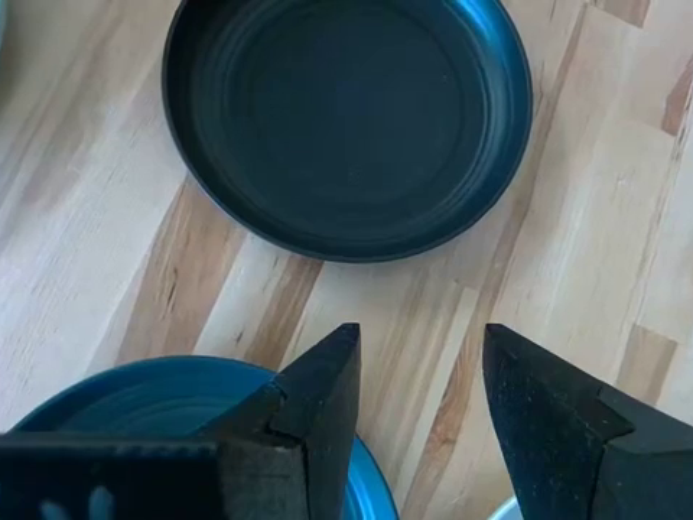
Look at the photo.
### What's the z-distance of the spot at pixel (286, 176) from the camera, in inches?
10.2 in

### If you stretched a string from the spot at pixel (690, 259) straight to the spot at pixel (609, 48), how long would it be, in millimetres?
146 mm

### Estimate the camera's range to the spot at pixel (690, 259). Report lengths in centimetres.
27.3 cm

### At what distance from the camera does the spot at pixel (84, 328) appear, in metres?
0.249 m

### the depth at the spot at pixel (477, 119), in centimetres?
27.1 cm

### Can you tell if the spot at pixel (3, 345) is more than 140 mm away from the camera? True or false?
true

